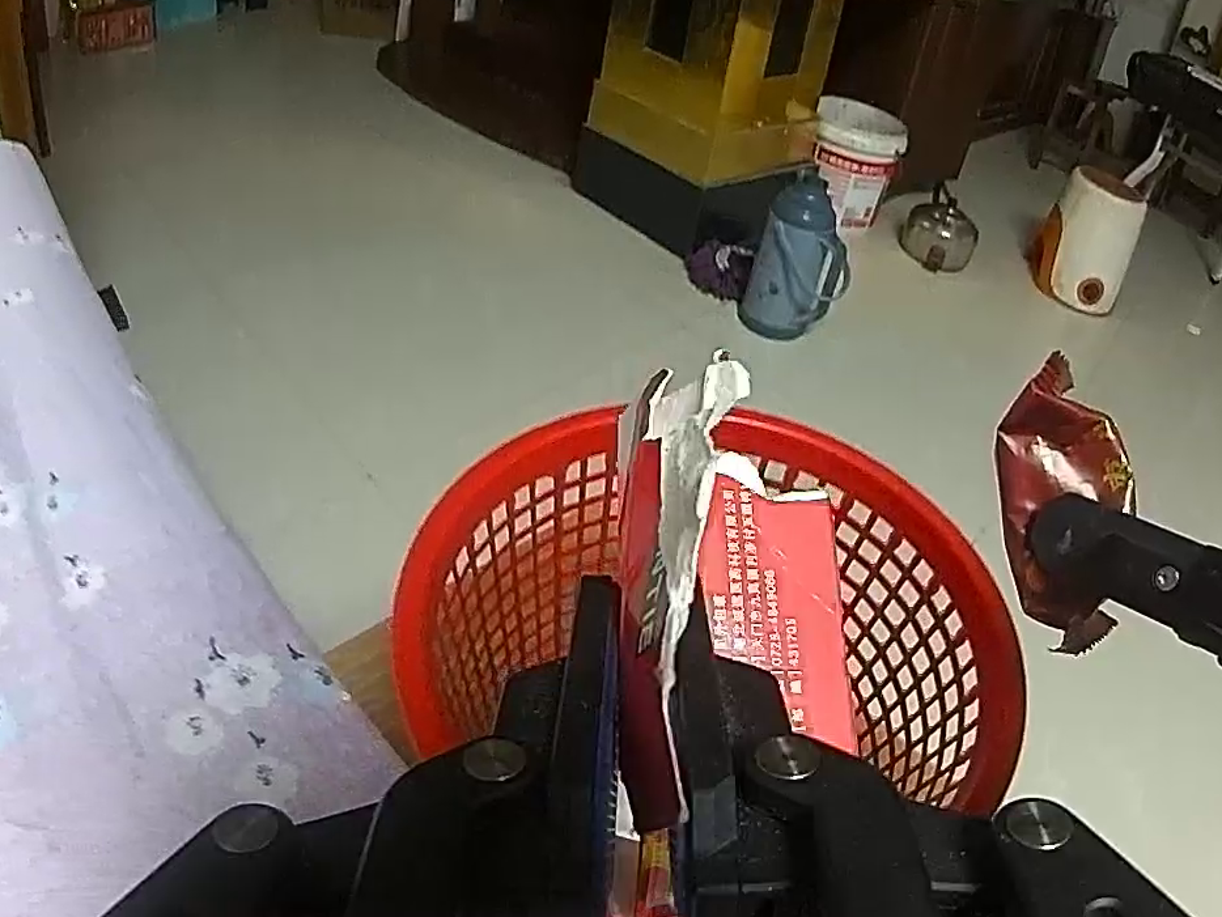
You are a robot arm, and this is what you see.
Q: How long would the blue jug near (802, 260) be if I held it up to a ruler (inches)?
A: 14.0 inches
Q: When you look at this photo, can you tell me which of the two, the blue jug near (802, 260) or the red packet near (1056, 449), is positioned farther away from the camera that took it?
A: the blue jug
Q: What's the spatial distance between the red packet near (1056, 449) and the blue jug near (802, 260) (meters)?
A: 1.562 meters
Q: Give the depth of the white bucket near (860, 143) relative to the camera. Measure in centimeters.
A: 213.2 centimeters
